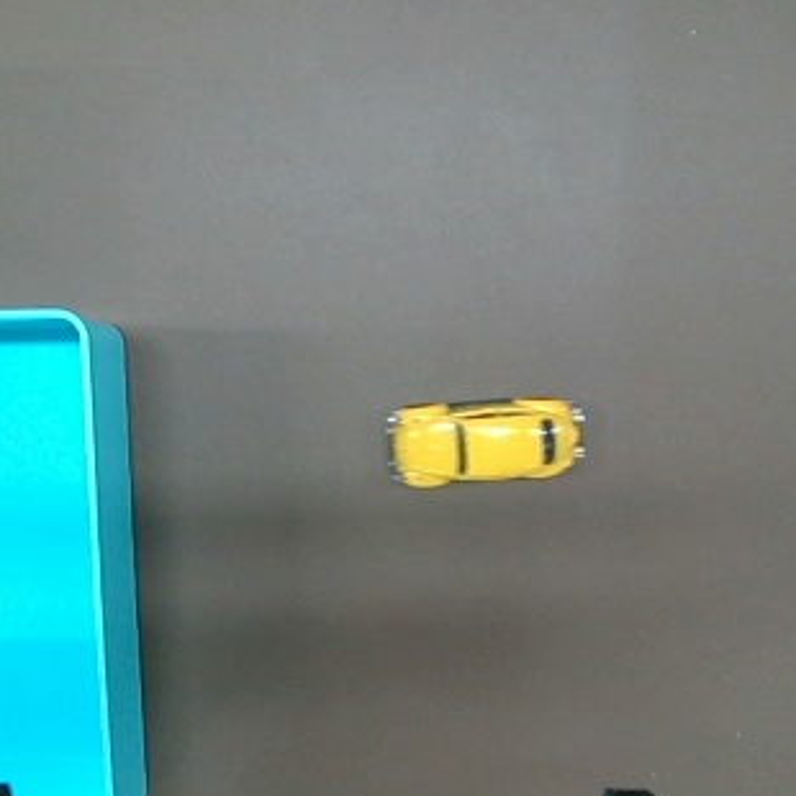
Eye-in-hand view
bin position in the image	(x=119, y=581)
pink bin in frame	no
car (x, y)	(x=489, y=442)
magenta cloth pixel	not in view
